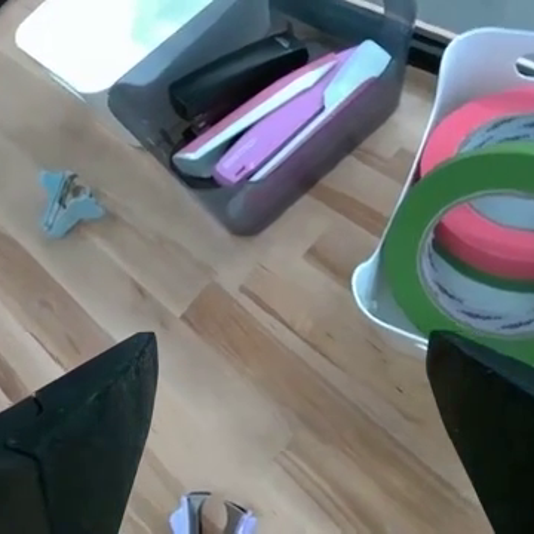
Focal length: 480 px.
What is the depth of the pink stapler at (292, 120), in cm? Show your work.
Real size: about 15.4 cm
Edge pixels: (221, 184), (377, 46)
Apparent size = sqrt((377 - 221)^2 + (184 - 46)^2) = 208 px
Distance from the camera = focal length * real size / apparent size = 480 * 15.4 / 208 = 35.5 cm
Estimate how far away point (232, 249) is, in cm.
37.0
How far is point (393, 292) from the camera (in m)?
0.28
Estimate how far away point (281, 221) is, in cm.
36.8
